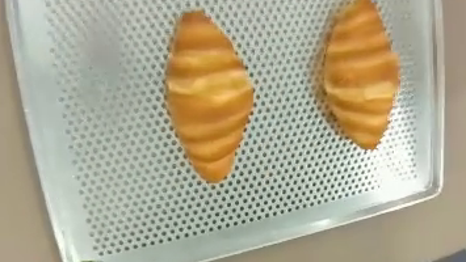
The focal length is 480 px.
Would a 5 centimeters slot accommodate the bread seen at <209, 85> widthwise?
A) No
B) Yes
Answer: A
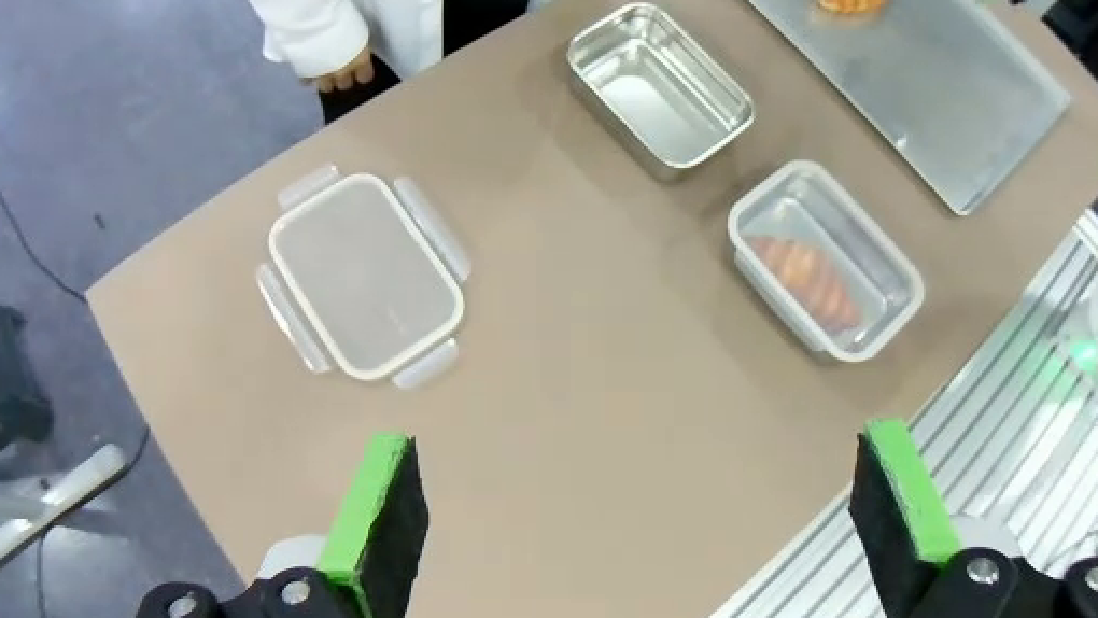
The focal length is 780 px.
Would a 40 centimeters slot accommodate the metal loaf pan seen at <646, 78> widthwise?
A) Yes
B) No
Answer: A
